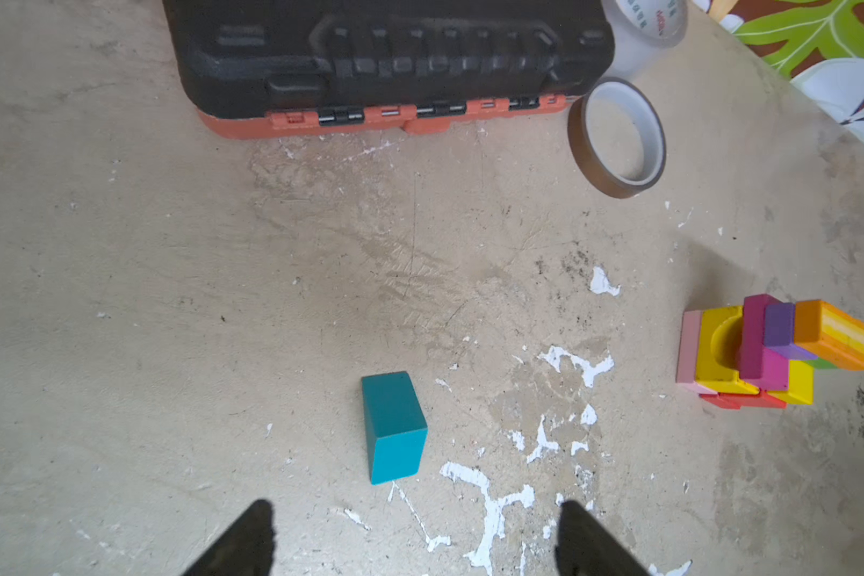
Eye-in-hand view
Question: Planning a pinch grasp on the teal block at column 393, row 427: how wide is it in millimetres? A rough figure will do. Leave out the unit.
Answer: 33

